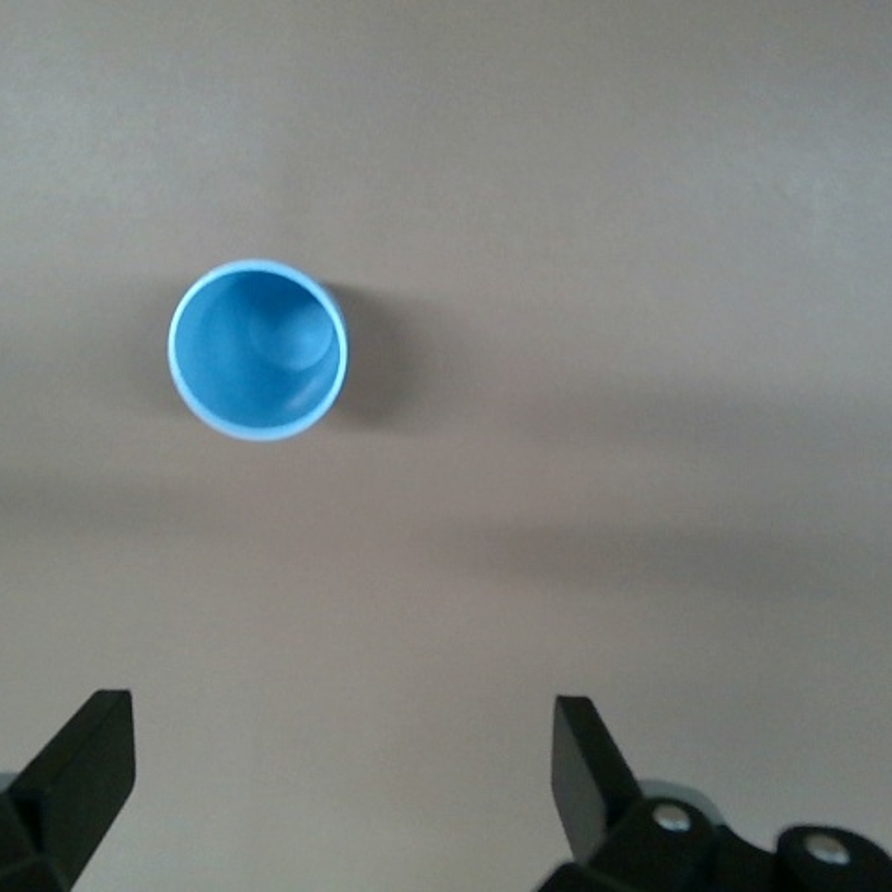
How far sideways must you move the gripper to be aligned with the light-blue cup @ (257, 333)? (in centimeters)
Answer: left by 6.8
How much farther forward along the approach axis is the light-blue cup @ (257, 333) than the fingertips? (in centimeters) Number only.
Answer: 27.1
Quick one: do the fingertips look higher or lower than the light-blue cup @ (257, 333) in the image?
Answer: lower
